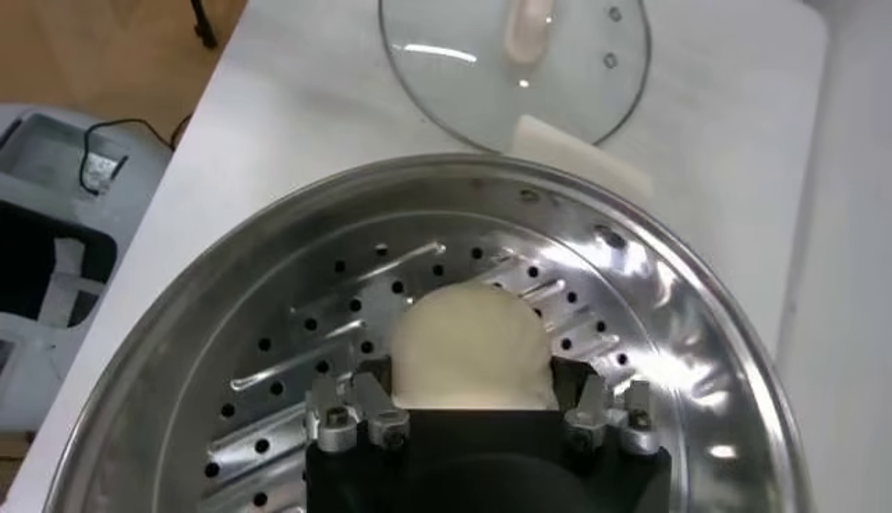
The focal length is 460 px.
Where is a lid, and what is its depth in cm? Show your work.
Pixel: (494, 59)
Endpoints: (397, 75), (644, 75)
Size in pixels = 644 - 397 = 247 px
Real size: about 25.2 cm
Distance from the camera = focal length * real size / size in pixels = 460 * 25.2 / 247 = 46.9 cm
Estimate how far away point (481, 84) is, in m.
0.439
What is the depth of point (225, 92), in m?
0.398
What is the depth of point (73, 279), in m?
0.772
